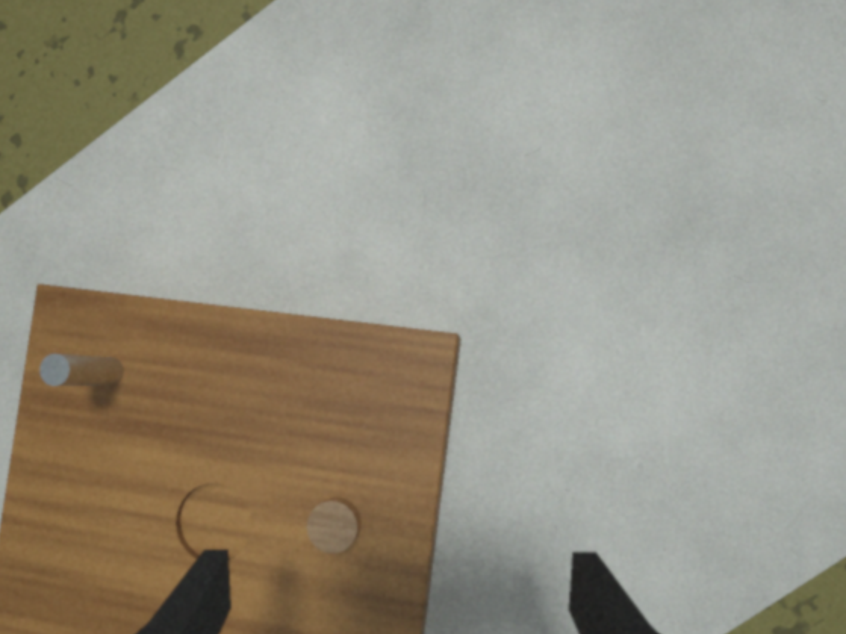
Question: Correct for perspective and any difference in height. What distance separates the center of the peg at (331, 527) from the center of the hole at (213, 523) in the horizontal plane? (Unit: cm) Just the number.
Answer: 4.1

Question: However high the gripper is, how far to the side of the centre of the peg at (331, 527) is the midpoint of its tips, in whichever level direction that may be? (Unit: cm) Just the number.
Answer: 2.8

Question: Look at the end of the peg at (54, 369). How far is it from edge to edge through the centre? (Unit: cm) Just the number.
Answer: 0.9

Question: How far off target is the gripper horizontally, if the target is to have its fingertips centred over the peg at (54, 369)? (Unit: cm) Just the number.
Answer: 11.7

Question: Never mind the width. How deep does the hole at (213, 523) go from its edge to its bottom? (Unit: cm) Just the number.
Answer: 0.3

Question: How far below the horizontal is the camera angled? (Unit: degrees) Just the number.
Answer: 82

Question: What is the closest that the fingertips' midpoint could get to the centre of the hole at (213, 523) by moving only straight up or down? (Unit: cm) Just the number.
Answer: 6.9

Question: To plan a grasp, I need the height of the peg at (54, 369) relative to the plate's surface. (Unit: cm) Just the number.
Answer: 2.8

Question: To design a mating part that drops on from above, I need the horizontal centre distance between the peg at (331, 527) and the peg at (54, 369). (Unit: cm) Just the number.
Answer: 9.2

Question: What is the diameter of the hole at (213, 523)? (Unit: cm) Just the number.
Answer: 2.6

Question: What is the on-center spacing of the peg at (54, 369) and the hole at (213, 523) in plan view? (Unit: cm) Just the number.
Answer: 6.2

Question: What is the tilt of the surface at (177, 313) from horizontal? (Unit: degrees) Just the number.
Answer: 0

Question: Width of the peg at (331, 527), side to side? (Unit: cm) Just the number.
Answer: 1.6

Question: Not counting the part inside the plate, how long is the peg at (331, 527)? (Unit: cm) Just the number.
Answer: 0.7

